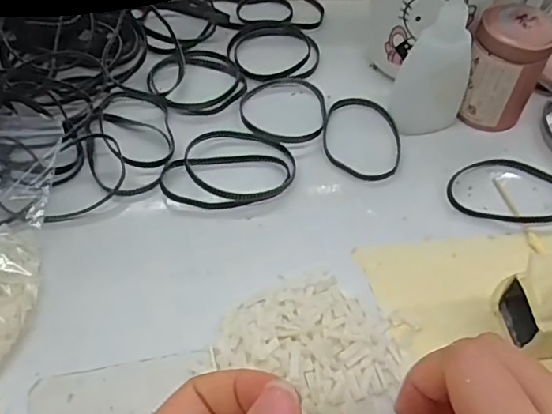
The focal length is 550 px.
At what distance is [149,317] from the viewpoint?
266 mm

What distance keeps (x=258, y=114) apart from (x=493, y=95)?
0.144 metres

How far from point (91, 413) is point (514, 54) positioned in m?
0.287

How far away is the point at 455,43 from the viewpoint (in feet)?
1.026

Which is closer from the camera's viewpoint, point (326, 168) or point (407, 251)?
point (407, 251)

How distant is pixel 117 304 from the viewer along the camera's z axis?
0.269m

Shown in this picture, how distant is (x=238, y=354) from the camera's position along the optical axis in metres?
0.247

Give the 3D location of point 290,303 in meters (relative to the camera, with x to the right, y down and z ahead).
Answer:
(0.007, 0.047, 0.267)

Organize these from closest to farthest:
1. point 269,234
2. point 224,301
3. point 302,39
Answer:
1. point 224,301
2. point 269,234
3. point 302,39

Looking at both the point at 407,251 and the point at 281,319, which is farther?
the point at 407,251

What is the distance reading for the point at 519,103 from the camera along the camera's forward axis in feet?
1.138

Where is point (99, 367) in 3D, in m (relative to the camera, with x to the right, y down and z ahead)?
(-0.080, 0.073, 0.249)

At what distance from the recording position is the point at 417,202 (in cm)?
31.4

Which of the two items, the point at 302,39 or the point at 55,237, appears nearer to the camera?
the point at 55,237

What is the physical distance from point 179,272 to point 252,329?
53 mm

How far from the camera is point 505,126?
355 mm

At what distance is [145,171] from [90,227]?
0.145ft

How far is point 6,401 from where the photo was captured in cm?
23.7

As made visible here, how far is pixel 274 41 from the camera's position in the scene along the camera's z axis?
15.63 inches

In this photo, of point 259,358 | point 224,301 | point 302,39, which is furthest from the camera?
point 302,39

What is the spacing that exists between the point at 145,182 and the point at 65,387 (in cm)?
11.7

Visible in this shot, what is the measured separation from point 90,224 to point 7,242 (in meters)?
0.041

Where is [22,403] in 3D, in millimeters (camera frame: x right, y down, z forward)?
(-109, 85, 238)
